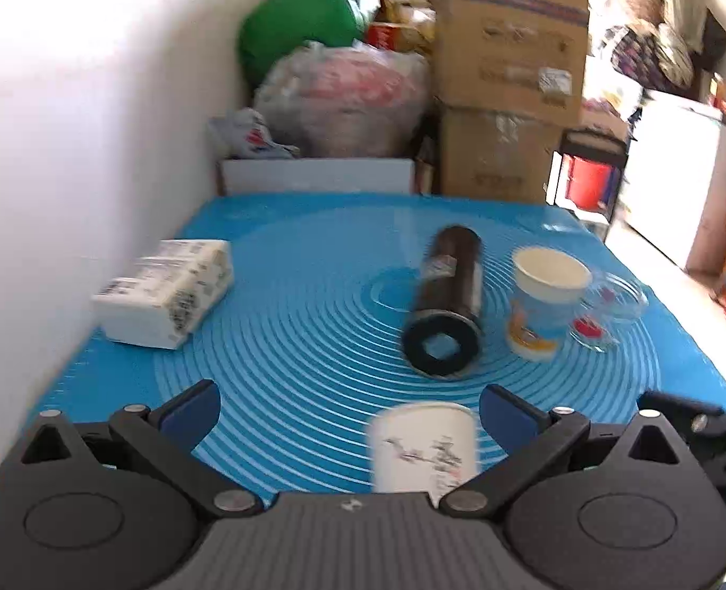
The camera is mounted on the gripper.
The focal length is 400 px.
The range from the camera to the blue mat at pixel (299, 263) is 47.6 cm.
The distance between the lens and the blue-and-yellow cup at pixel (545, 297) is 29.4 cm.
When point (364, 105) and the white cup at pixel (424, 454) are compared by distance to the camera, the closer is the white cup at pixel (424, 454).
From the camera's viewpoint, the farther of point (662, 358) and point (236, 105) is point (236, 105).
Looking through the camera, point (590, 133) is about 71.9 cm away.
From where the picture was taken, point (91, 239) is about 34.7 cm away.
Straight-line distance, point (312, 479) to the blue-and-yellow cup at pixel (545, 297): 22.1 cm.
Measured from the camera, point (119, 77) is 34.8 cm away.
